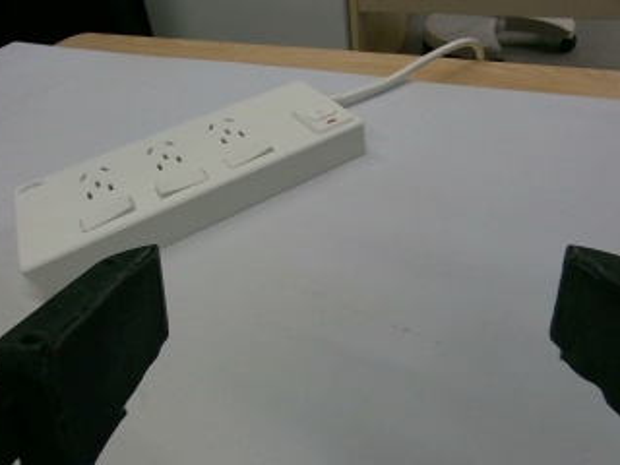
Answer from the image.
Q1. In which direction, left or right, would the switch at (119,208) need to slide to be horizontally centred in this wrist-camera image?
A1. right

Q2. In this wrist photo, which way must the white power strip be shifted sideways to sit at the horizontal centre?
A2. right

